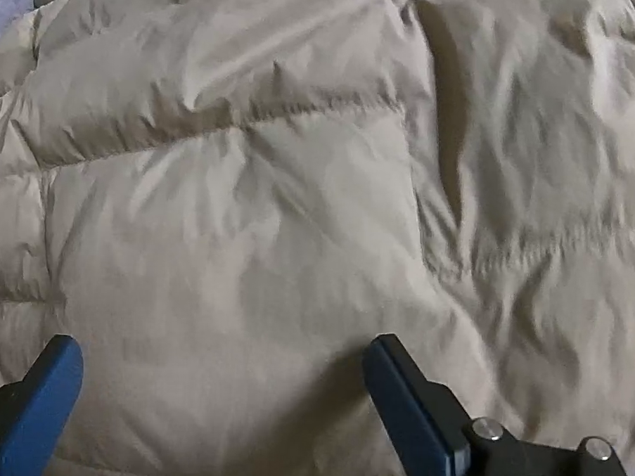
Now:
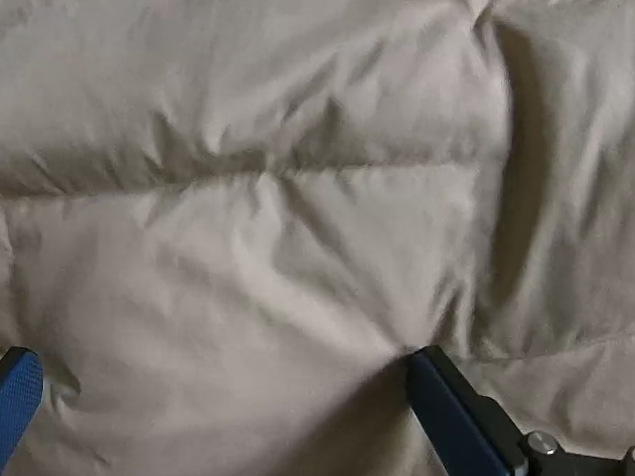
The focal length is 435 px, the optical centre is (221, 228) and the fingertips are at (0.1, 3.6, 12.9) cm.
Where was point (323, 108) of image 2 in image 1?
[271, 70]
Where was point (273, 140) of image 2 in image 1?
[235, 98]
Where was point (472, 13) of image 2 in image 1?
out of view
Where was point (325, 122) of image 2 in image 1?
[273, 81]
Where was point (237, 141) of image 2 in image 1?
[208, 100]
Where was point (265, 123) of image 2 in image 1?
[228, 85]
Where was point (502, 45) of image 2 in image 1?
[419, 15]
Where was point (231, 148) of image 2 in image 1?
[203, 105]
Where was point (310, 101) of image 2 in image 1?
[261, 66]
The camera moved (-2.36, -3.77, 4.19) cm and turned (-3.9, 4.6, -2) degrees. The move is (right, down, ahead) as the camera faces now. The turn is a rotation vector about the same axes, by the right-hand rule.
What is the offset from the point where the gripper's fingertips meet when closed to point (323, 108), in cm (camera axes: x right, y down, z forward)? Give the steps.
Match in image 1: (271, 70)
Lens distortion: small
With the camera's turn undone = (271, 70) rotated by (3.9, -4.6, 2) degrees = (243, 38)
Disparity in x = 243 - 323 = -80 px
Pixels from centre = 243 - 221 = 22 px
Depth = (focal length * move right - pixels from centre * move ahead) / disparity = (435 * (-2.36) - 22 * 4.19) / (-80) = (-1026.6 - 92.18) / (-80) = -1118.78 / (-80) = 14.0 cm
Right of the camera ~ 3.5 cm
Down from the camera ~ -4.1 cm
Offset = (right, down, depth) - fingertips = (3.5, -4.1, 14.0) - (0.1, 3.6, 12.9) = (3.4, -7.7, 1.1) cm
Between the fingers? no
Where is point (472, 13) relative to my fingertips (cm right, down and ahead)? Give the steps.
Match in image 1: out of view, so can't triangulate
Estimated depth ~ 12.5 cm
Right of the camera ~ 9.2 cm
Down from the camera ~ -7.9 cm
Offset = (right, down, depth) - fingertips = (9.2, -7.9, 12.5) - (0.1, 3.6, 12.9) = (9.1, -11.5, -0.4) cm
Between the fingers? no
